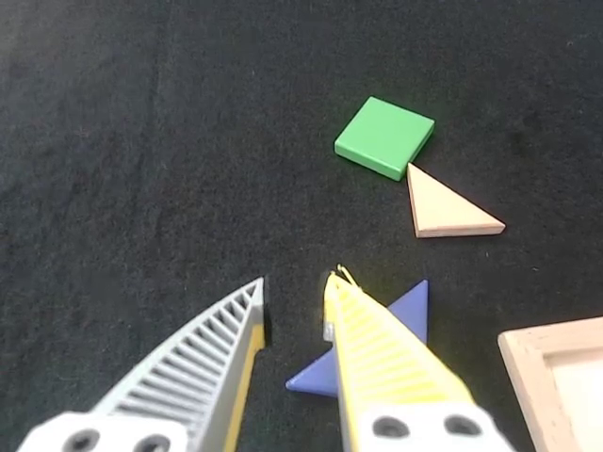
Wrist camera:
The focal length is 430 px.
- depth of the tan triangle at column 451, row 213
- 17.9 centimetres.
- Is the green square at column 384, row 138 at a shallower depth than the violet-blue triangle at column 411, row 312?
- Nope.
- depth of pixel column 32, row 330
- 18.0 centimetres.
